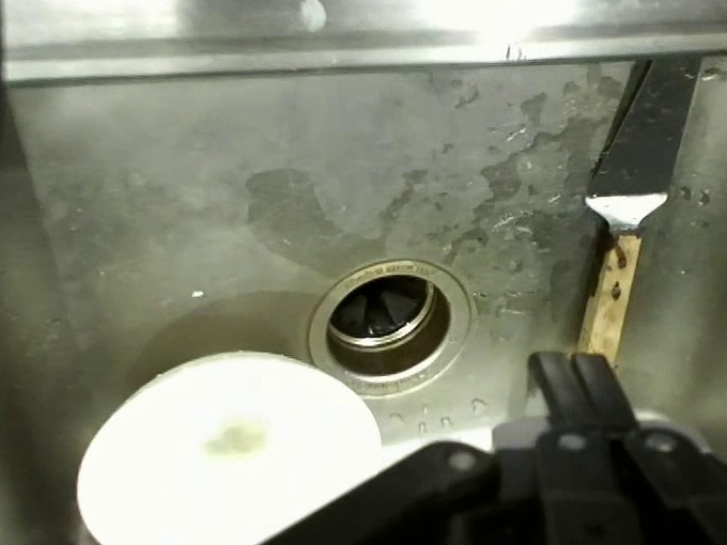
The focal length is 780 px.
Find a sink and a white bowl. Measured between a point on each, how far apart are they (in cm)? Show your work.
Sink: at (390, 9), depth: about 26.4 cm
White bowl: at (230, 468), depth: about 50.8 cm
Gap across the image: about 23.0 cm
Depth gap = 50.8 - 26.4 = 24.4 cm
Total distance = sqrt(gap across the image^2 + depth gap^2) = sqrt(23.0^2 + 24.4^2) = 33.5 cm
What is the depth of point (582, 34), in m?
0.290
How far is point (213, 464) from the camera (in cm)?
50.1
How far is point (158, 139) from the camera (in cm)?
40.3
